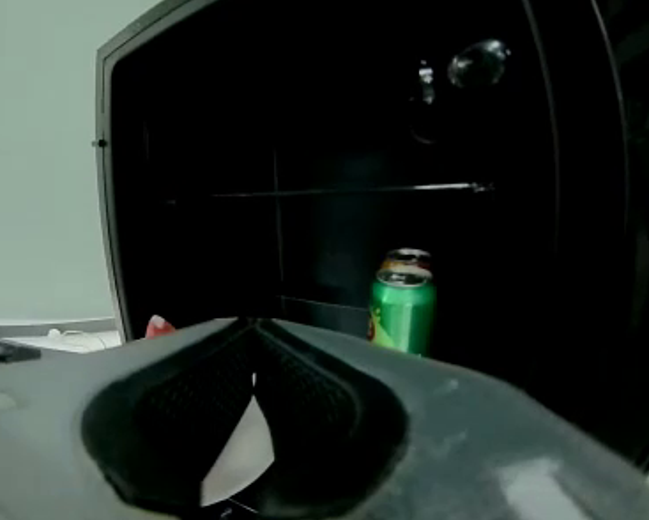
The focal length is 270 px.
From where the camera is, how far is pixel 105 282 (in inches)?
26.87

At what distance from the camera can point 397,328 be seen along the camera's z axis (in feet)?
0.835

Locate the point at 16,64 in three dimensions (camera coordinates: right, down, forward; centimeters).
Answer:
(-90.9, -53.3, 31.3)

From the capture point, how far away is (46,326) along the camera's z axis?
0.612m

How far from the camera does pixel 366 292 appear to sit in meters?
0.460

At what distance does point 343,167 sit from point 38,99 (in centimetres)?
91.2

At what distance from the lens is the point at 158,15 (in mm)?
124

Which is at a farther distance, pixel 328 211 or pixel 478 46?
pixel 328 211

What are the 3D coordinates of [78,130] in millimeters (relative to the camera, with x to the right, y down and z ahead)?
(-714, -347, 506)

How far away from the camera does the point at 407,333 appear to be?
25.3 centimetres

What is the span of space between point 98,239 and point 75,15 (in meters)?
0.759

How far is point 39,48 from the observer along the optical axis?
0.338 metres

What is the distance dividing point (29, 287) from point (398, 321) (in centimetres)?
101.9

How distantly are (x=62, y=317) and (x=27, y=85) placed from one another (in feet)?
2.526

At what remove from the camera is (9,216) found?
1.507 ft

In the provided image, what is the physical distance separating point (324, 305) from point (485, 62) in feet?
1.387

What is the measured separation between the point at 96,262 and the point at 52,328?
0.995 feet

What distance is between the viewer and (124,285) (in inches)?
8.73

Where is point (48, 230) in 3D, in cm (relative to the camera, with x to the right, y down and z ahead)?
(-81.4, -3.1, 54.3)
